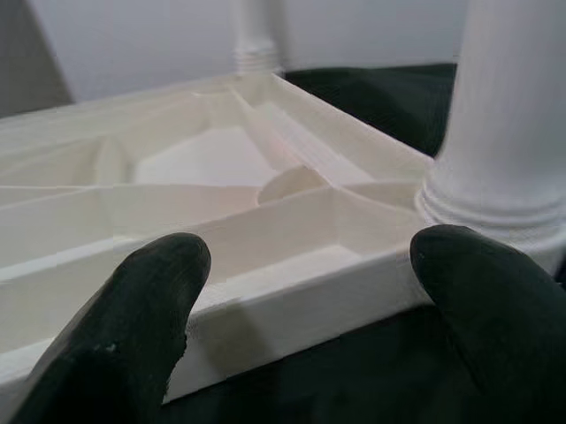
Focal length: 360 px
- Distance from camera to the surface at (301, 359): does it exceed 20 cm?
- No.
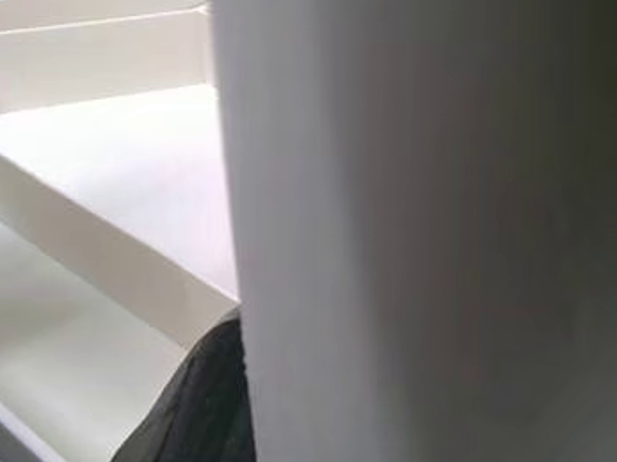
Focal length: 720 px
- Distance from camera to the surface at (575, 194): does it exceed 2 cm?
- Yes.
